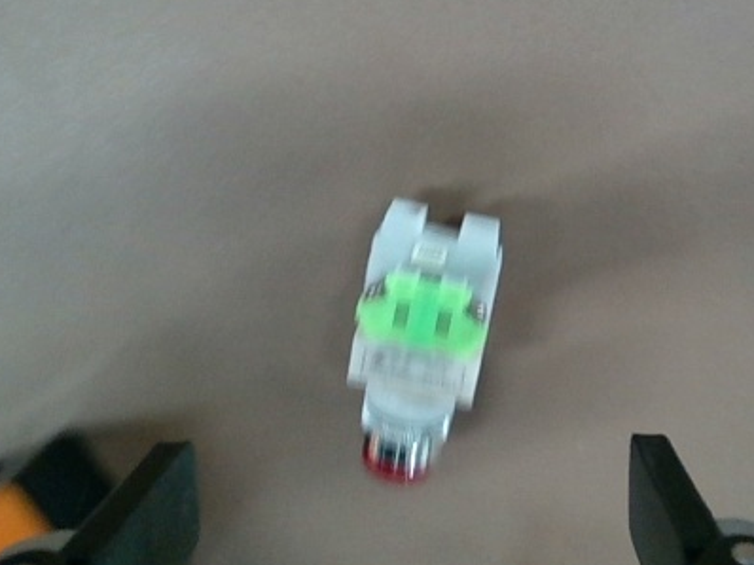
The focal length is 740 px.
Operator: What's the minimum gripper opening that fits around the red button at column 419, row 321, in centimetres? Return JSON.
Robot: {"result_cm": 3.8}
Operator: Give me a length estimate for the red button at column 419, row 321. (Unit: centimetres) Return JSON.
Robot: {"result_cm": 7.8}
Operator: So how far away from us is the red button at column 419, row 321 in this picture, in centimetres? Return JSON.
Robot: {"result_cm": 20.6}
